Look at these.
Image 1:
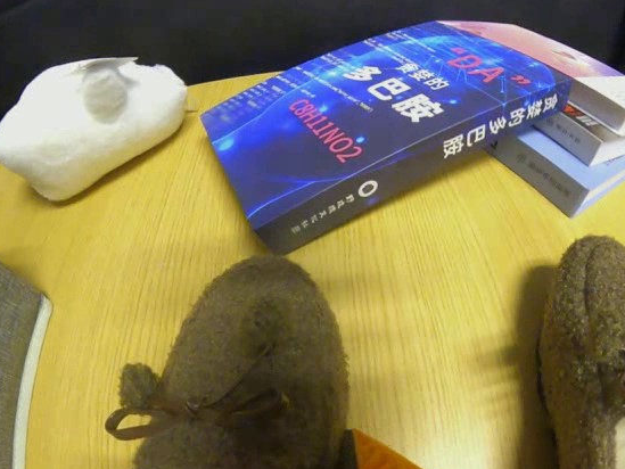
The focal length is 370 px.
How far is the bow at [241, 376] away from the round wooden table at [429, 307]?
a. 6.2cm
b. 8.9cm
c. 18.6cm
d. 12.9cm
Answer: d. 12.9cm
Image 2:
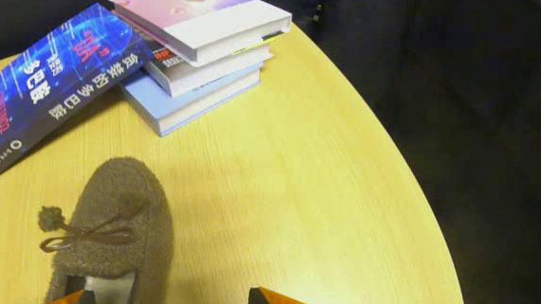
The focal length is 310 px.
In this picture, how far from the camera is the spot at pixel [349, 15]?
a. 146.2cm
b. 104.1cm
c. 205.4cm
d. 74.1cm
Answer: d. 74.1cm
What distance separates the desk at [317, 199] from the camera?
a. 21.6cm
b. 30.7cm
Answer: b. 30.7cm
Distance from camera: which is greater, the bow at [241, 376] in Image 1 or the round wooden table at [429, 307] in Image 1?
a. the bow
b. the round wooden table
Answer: b. the round wooden table
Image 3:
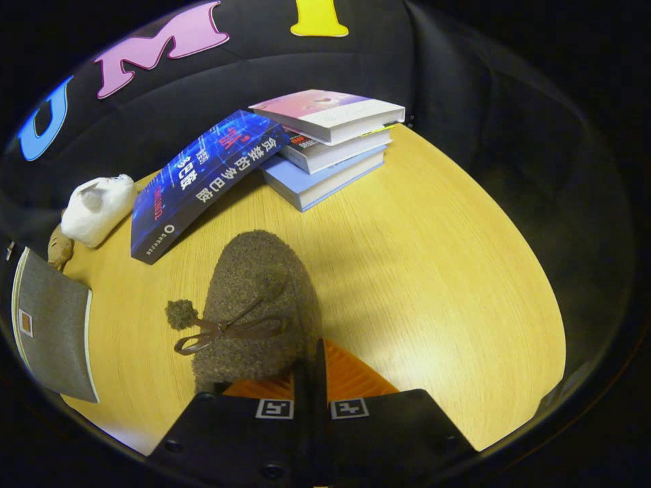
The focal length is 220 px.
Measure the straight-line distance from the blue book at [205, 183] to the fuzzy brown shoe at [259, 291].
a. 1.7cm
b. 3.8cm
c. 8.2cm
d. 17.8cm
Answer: d. 17.8cm
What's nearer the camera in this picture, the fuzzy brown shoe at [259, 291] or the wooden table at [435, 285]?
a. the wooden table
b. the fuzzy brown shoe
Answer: b. the fuzzy brown shoe
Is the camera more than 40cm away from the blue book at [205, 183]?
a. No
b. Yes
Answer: a. No
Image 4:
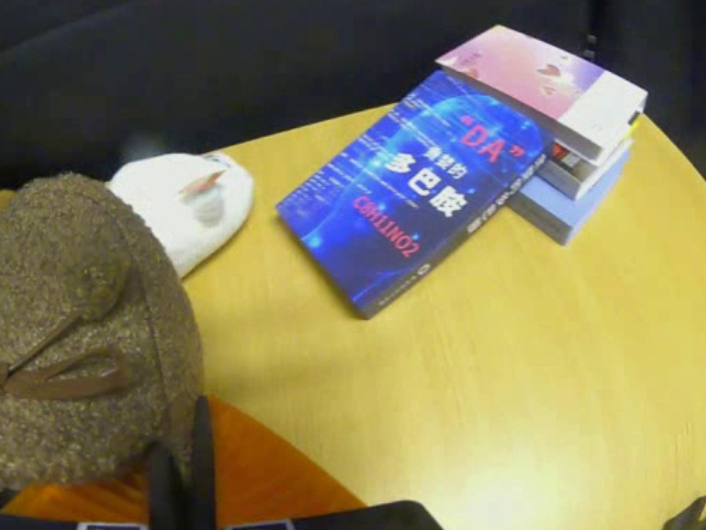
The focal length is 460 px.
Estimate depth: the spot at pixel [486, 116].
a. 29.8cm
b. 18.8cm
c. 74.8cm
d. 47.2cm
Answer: d. 47.2cm
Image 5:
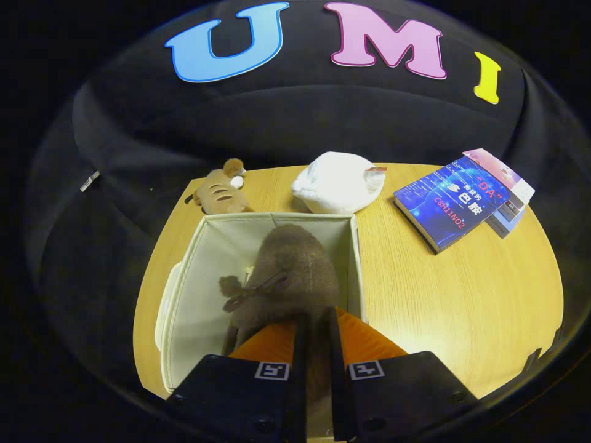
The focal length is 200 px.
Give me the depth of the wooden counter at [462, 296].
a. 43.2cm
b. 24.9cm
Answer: b. 24.9cm
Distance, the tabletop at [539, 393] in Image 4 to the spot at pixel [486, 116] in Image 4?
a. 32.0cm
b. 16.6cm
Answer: a. 32.0cm
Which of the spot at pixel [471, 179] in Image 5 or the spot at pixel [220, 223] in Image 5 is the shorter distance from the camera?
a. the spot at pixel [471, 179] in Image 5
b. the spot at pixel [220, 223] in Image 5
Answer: b. the spot at pixel [220, 223] in Image 5
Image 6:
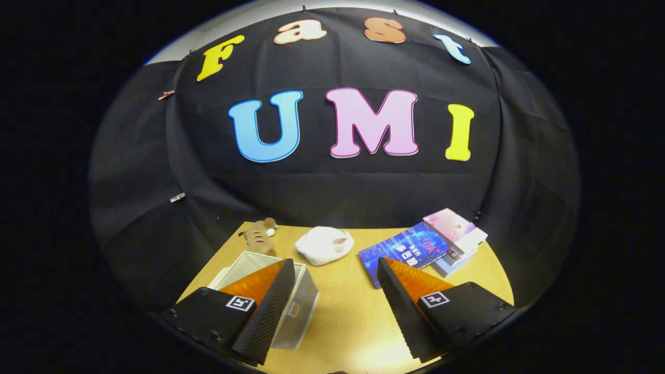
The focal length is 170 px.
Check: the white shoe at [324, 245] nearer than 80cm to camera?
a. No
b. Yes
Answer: b. Yes
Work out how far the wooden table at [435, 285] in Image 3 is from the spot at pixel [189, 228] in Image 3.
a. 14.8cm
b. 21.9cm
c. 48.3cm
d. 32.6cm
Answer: d. 32.6cm
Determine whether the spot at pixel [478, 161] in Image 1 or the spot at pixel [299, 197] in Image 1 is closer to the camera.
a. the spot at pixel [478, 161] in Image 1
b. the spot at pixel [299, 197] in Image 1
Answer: b. the spot at pixel [299, 197] in Image 1
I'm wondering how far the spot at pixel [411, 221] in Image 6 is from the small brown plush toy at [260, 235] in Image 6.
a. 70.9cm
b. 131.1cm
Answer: a. 70.9cm
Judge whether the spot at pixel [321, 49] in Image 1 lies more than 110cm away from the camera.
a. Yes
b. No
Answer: b. No
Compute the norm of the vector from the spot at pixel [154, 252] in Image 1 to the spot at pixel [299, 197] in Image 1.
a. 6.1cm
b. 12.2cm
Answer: b. 12.2cm
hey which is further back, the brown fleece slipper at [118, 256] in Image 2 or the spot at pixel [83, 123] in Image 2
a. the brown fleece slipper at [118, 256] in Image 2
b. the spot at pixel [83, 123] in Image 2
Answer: b. the spot at pixel [83, 123] in Image 2
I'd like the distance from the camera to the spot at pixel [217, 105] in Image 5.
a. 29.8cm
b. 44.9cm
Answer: b. 44.9cm
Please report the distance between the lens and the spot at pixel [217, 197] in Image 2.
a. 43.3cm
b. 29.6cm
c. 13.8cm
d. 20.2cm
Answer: b. 29.6cm
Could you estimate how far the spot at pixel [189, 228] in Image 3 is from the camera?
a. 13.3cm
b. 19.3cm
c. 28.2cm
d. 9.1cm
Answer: c. 28.2cm
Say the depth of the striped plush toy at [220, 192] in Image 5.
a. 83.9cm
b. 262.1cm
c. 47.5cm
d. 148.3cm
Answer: c. 47.5cm
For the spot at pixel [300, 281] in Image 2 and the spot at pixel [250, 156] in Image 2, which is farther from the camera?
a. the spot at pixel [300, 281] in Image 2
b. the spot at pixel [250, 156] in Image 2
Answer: b. the spot at pixel [250, 156] in Image 2
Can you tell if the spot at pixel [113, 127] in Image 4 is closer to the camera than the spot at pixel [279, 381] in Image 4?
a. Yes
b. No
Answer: b. No
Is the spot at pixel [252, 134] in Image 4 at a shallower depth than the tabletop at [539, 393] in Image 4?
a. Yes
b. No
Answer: b. No
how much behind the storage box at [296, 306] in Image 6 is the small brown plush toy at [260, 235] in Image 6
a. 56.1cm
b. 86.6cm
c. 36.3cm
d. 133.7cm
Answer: c. 36.3cm
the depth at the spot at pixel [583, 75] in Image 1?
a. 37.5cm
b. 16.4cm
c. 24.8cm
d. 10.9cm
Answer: c. 24.8cm
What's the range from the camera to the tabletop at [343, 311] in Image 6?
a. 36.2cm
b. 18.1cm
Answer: a. 36.2cm
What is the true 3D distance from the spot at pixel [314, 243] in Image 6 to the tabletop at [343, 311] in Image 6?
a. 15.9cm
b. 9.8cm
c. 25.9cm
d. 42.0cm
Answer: c. 25.9cm
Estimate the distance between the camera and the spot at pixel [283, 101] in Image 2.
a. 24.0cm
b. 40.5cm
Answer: b. 40.5cm
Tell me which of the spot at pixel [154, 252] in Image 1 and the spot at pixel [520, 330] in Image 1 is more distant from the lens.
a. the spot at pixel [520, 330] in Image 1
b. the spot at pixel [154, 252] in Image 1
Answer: b. the spot at pixel [154, 252] in Image 1
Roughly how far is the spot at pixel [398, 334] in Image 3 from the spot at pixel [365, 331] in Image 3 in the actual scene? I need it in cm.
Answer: 2.9cm
